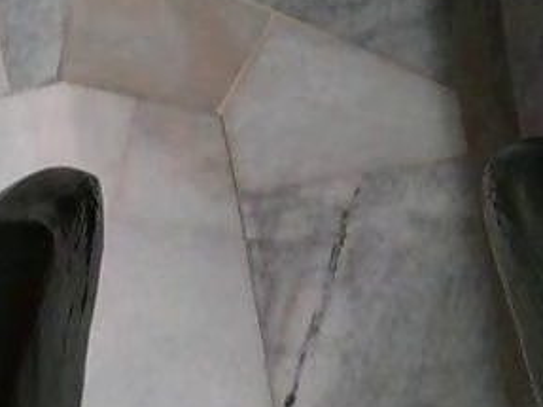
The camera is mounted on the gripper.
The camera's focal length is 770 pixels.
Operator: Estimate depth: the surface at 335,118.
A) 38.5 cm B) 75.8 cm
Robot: B
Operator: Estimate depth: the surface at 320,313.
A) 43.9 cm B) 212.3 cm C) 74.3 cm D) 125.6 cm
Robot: C
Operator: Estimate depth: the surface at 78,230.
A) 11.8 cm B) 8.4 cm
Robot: B
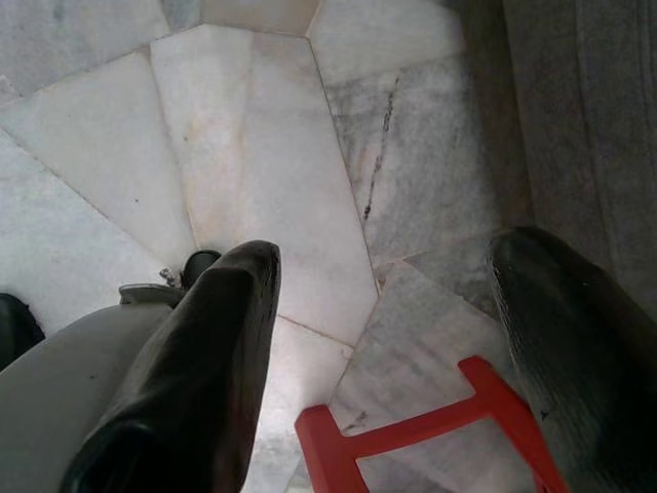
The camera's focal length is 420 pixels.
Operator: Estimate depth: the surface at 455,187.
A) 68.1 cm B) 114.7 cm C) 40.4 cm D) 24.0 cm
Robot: A
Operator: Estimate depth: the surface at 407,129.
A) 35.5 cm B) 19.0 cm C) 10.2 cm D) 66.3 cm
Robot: D
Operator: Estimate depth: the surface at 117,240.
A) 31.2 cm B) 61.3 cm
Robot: B
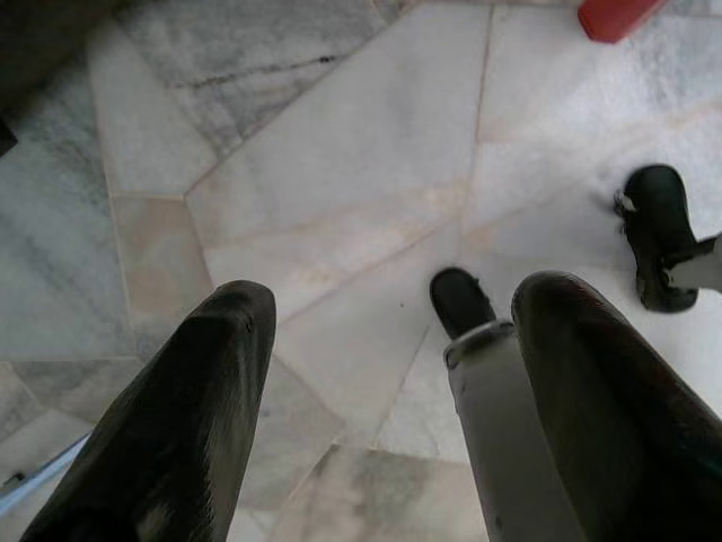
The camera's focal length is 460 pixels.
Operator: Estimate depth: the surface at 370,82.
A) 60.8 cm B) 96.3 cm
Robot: A
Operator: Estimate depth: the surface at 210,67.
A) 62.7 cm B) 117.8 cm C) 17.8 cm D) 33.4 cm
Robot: A
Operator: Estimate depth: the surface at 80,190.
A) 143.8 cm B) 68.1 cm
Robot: B
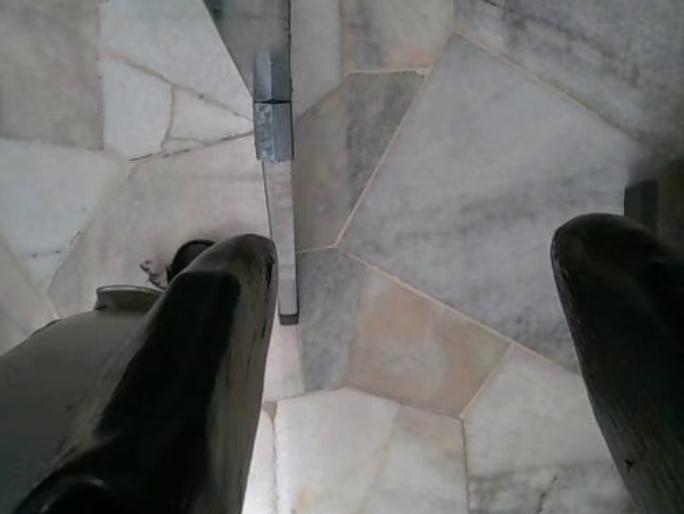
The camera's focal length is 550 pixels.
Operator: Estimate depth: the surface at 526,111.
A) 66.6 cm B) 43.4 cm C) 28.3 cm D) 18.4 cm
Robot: A
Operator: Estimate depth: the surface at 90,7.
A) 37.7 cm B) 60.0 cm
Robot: B
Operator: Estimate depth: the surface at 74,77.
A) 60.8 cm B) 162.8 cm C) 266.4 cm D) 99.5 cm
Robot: A
